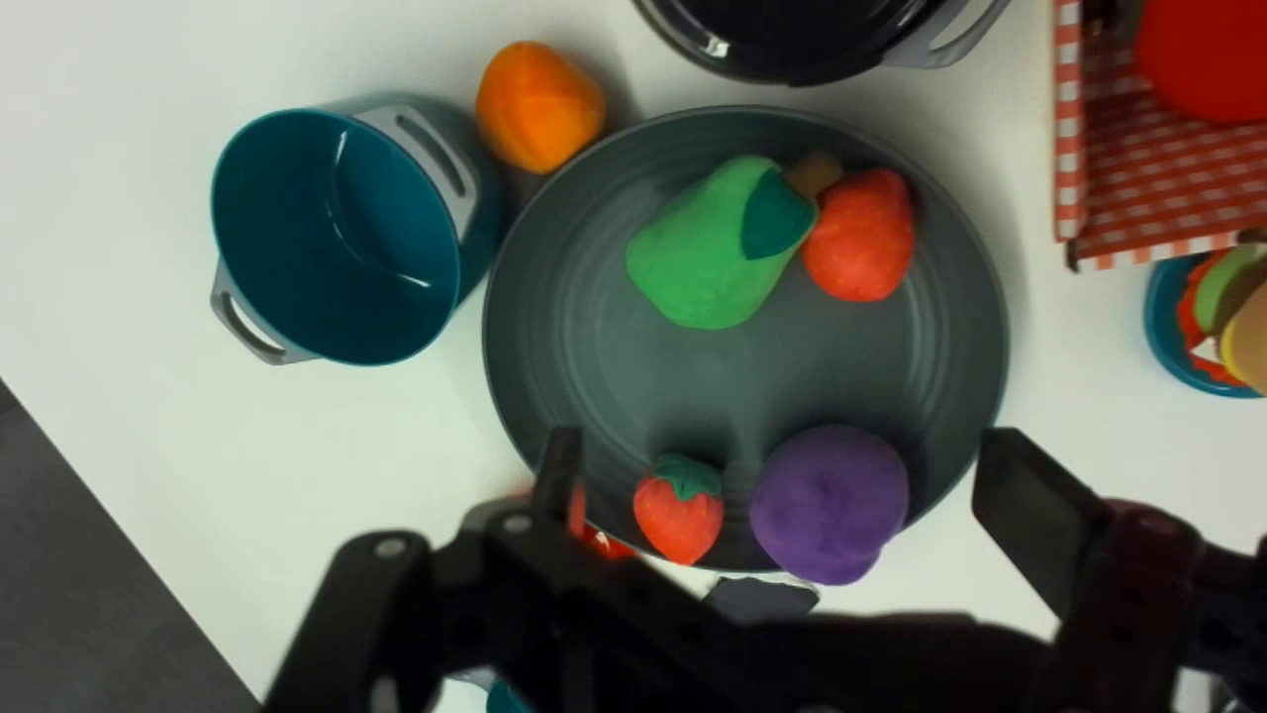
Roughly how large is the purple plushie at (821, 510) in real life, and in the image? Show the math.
Actual span: about 8.2 cm
Edges: (778, 565), (879, 438)
Span in pixels = sqrt((879 - 778)^2 + (565 - 438)^2) = 162 px
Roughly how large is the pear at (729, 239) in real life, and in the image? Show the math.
Actual span: about 7.4 cm
Edges: (659, 310), (787, 182)
Span in pixels = sqrt((787 - 659)^2 + (310 - 182)^2) = 181 px
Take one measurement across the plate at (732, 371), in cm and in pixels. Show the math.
Actual span: about 25.1 cm
Edges: (500, 417), (987, 252)
Span in pixels = sqrt((987 - 500)^2 + (417 - 252)^2) = 514 px
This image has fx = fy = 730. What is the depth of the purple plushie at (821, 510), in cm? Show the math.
Depth = focal length * actual span / span in pixels = 730 * 8.2 / 162 = 37.0 cm
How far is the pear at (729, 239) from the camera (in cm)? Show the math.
Depth = focal length * actual span / span in pixels = 730 * 7.4 / 181 = 29.8 cm
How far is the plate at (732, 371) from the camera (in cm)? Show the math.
Depth = focal length * actual span / span in pixels = 730 * 25.1 / 514 = 35.6 cm
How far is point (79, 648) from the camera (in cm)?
105.0
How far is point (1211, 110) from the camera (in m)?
0.24
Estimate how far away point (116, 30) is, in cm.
37.2
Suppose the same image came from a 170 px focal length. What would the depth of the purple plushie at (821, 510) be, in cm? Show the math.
Depth = focal length * actual span / span in pixels = 170 * 8.2 / 162 = 8.6 cm
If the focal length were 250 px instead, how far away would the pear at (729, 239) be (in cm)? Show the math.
Depth = focal length * actual span / span in pixels = 250 * 7.4 / 181 = 10.2 cm
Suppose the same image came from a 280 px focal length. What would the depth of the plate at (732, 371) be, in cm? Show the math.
Depth = focal length * actual span / span in pixels = 280 * 25.1 / 514 = 13.7 cm
